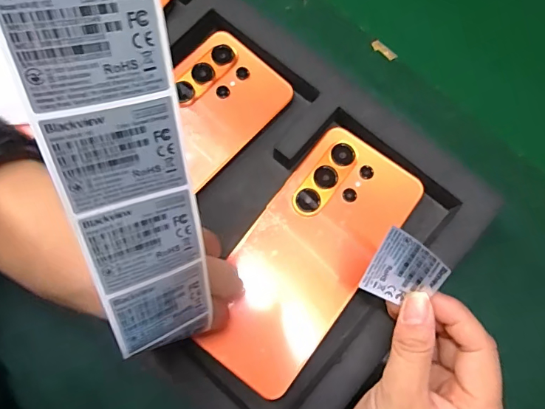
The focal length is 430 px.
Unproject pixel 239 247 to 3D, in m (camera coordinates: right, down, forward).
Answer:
(-0.021, 0.028, 0.274)

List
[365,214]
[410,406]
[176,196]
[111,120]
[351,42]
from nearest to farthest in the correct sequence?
[111,120] → [176,196] → [410,406] → [365,214] → [351,42]

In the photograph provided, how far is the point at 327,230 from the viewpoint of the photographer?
28.1 cm

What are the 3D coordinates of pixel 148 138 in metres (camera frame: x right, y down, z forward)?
(-0.041, -0.022, 0.141)

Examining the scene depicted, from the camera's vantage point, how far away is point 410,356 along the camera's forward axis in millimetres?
209

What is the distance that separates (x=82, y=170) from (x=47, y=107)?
23 mm

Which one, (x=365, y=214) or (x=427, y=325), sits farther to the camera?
(x=365, y=214)

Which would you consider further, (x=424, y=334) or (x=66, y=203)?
(x=424, y=334)

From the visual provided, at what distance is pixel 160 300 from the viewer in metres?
0.18

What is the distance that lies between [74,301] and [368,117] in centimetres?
20.9

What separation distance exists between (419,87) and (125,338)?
0.27 m

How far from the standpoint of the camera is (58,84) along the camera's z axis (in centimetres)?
12.1

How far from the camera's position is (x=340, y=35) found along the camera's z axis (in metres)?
0.34

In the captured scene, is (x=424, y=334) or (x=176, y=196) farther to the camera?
(x=424, y=334)

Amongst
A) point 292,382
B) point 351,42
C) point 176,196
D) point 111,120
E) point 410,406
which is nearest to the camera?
point 111,120

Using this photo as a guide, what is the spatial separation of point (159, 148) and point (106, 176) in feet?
0.07

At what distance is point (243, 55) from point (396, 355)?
0.22 meters

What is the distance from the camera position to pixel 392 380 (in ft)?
0.68

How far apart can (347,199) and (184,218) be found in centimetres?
14.6

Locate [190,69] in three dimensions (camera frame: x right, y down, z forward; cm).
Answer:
(-5.9, -9.6, 30.6)

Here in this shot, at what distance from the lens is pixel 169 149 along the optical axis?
147mm

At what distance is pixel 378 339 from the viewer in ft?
0.82

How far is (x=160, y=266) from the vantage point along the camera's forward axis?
171 mm
